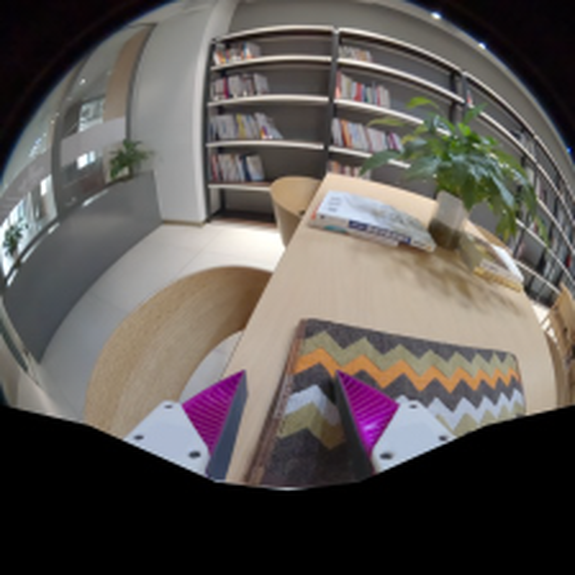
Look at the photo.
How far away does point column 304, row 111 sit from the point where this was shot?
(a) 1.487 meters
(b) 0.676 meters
a
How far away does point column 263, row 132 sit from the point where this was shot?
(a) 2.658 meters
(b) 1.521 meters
b
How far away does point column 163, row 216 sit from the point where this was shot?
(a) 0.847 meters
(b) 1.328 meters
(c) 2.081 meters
c
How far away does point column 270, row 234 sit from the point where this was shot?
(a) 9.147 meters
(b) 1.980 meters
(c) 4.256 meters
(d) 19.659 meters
b
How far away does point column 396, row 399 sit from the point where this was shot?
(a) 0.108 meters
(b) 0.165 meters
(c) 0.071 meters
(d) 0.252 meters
b
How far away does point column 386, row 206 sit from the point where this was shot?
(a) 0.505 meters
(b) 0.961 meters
a
